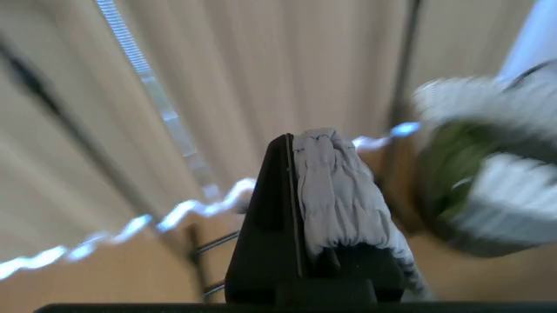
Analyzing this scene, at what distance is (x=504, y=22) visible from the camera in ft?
3.445

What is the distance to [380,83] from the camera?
102.6 cm

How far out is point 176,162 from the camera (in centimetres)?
100.2

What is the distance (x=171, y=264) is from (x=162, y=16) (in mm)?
840

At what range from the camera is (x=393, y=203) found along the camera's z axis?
1.067 m

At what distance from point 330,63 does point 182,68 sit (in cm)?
45.9

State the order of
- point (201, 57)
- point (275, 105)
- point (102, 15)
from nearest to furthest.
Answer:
point (102, 15), point (201, 57), point (275, 105)

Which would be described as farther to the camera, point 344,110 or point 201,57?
point 344,110

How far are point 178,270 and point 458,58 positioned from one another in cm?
131.2

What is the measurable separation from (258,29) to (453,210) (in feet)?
2.227

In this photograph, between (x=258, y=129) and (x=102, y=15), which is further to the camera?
(x=258, y=129)

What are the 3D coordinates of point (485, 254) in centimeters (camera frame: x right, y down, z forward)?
(65.9, 30.9, 88.3)

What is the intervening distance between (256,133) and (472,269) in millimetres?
838

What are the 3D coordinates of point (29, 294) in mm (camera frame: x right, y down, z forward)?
(-916, 519, 1063)

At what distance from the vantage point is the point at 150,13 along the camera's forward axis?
678 millimetres

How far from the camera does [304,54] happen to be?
0.879 m

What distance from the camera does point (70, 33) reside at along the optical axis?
67.3 cm

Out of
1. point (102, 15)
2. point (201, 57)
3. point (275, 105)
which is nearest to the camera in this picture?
point (102, 15)

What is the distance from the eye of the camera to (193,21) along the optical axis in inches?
28.11

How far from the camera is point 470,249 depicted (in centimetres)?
88.4

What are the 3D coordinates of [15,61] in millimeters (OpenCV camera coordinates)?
(-374, -136, 411)

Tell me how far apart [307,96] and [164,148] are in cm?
51.9
